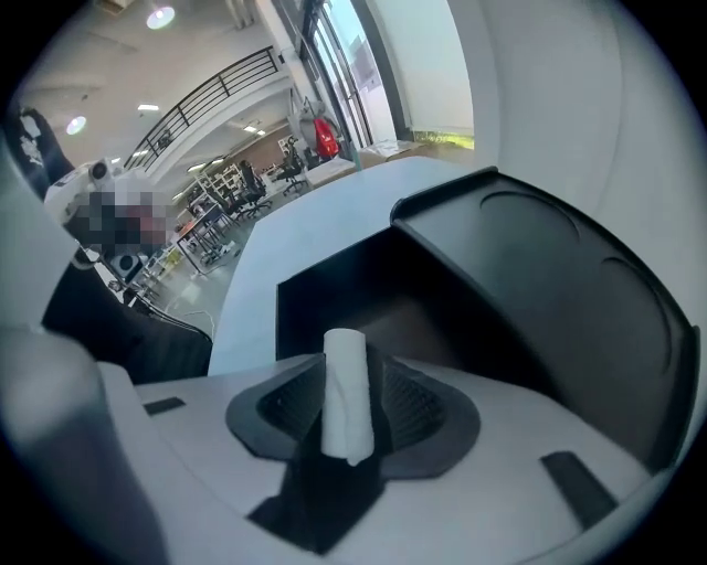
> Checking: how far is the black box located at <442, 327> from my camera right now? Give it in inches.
5.2 inches
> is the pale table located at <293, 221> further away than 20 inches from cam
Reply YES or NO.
NO
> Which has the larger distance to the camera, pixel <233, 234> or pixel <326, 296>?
Pixel <233, 234>
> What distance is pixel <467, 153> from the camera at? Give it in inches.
29.7 inches
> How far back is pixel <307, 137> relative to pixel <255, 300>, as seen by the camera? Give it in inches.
75.7 inches
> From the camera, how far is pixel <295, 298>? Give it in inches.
6.1 inches
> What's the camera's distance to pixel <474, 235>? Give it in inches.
3.9 inches
